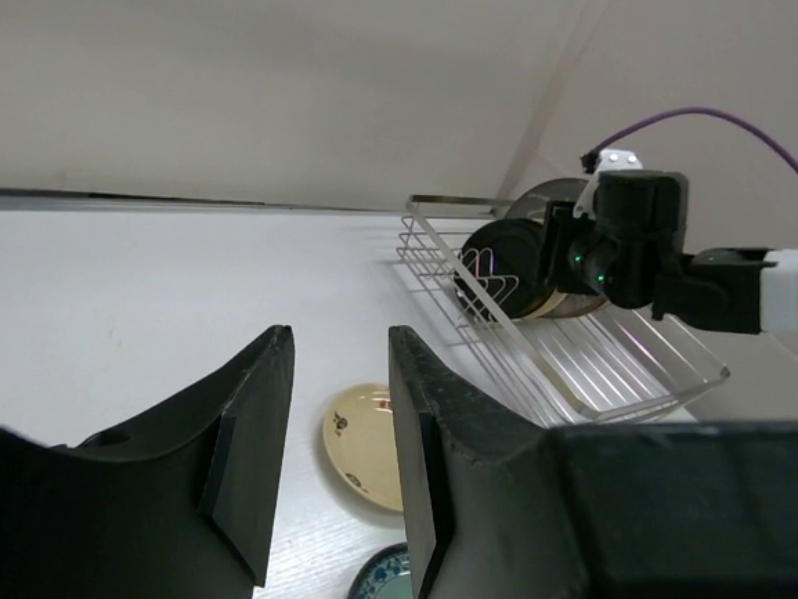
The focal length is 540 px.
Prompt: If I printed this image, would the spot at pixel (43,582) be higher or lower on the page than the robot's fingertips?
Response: lower

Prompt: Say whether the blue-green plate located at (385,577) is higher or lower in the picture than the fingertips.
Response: lower

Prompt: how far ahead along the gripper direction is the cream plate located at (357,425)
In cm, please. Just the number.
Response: 15.0

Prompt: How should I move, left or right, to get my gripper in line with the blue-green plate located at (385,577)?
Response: right

